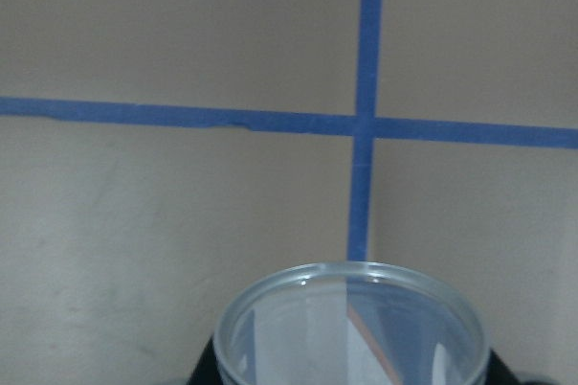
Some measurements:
Distance of the bucket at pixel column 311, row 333 from the gripper fingertips? Report lengths in mm.
Around 23 mm to the bucket.

